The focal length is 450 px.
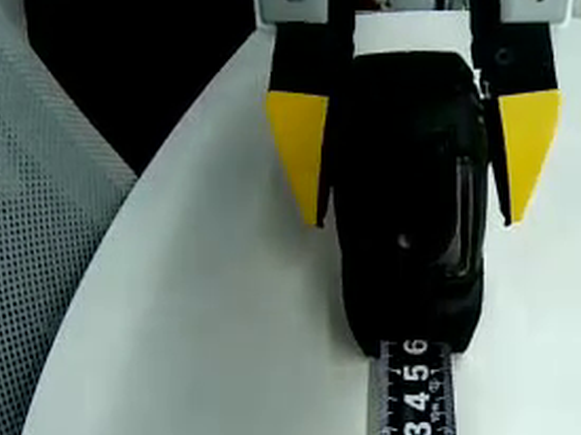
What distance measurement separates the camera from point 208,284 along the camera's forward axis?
0.639ft

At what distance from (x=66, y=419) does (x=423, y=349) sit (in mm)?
148

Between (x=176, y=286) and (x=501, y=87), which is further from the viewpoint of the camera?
(x=176, y=286)

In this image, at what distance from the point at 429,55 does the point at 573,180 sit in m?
0.125

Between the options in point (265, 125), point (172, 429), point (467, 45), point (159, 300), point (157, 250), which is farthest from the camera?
point (467, 45)

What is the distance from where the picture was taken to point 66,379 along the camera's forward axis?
175mm

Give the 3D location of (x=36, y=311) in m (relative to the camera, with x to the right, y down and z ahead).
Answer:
(-0.150, 0.045, 0.226)

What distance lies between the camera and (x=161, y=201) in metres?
0.252

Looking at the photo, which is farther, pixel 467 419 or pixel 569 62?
pixel 569 62

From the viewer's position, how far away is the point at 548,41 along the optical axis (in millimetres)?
114

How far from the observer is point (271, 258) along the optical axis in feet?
0.647

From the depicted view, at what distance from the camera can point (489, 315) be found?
0.149m

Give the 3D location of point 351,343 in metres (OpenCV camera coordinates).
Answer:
(0.021, 0.045, 0.155)

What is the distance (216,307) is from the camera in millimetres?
184

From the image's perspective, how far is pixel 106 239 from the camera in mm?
240

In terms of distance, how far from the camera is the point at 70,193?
263 mm

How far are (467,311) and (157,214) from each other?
178mm

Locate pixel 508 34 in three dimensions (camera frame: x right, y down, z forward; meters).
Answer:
(0.061, -0.058, 0.116)

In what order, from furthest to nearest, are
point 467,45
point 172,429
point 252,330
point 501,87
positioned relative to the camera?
point 467,45
point 252,330
point 172,429
point 501,87

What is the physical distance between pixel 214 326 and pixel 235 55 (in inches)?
12.18

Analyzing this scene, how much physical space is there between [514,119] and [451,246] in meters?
0.047

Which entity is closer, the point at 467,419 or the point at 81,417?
the point at 467,419

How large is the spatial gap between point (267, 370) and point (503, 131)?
4.50 inches
